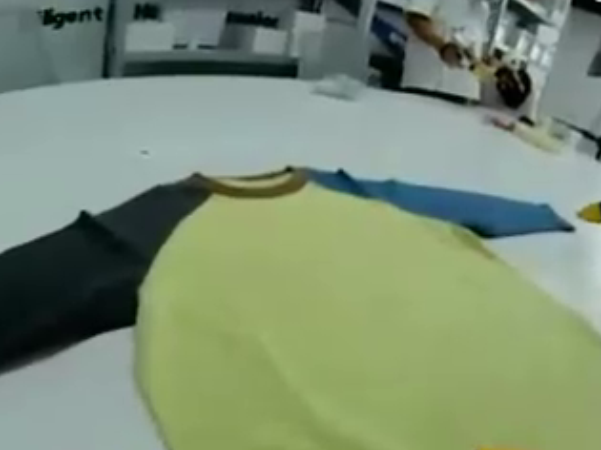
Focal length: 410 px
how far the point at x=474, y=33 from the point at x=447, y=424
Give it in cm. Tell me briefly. About 174.1 cm apart.
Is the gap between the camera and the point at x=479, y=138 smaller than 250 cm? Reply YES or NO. YES.
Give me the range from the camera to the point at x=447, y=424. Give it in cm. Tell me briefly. 20.5 cm, roughly.
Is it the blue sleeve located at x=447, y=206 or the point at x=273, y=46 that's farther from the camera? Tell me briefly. The point at x=273, y=46 is further.
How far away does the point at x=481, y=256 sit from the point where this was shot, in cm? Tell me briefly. The camera is 39.4 cm from the point at x=481, y=256.
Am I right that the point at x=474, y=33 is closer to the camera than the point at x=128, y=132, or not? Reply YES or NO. NO.
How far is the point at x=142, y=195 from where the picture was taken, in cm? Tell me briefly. Roughly 37.9 cm from the viewpoint.
